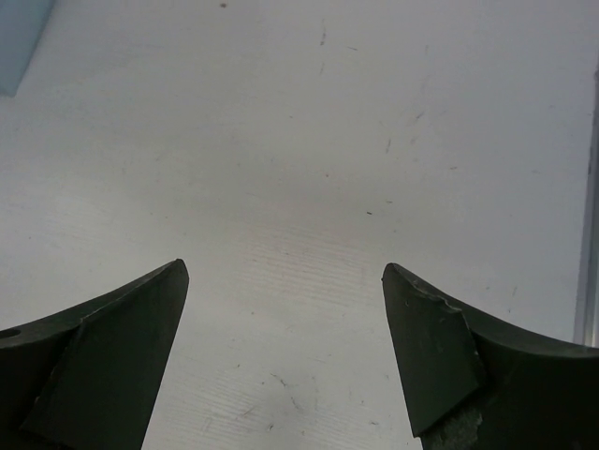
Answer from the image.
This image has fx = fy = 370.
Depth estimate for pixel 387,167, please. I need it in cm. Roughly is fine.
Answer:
Approximately 34 centimeters.
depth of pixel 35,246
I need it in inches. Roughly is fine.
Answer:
Roughly 13 inches from the viewpoint.
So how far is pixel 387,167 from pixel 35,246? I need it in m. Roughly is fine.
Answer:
Best guess: 0.33 meters.
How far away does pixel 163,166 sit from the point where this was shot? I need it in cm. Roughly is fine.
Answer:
Roughly 34 centimeters.
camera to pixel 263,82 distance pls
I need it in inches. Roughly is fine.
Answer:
About 14 inches from the camera.
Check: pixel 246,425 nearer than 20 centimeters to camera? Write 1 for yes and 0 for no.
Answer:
0
